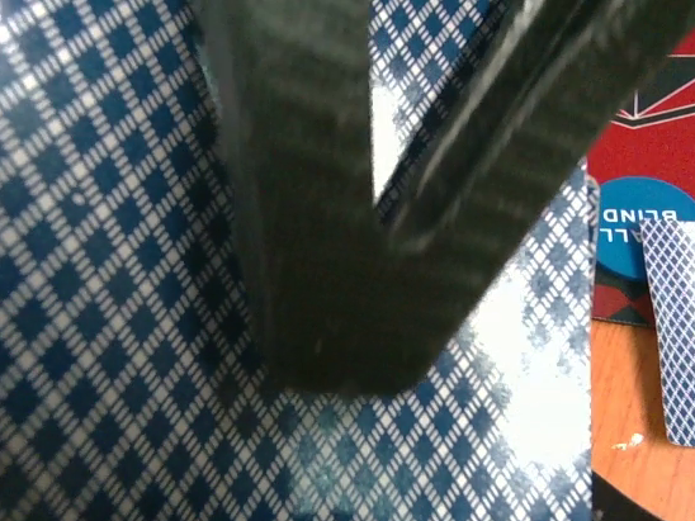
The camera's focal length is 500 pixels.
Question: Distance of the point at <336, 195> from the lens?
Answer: 3.8 centimeters.

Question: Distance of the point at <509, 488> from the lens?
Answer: 5.3 centimeters.

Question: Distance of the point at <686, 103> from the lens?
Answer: 22.5 centimeters.

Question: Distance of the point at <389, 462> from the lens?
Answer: 5.0 centimeters.

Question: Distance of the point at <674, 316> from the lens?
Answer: 17.7 centimeters.

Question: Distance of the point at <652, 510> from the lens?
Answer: 15.8 centimeters.

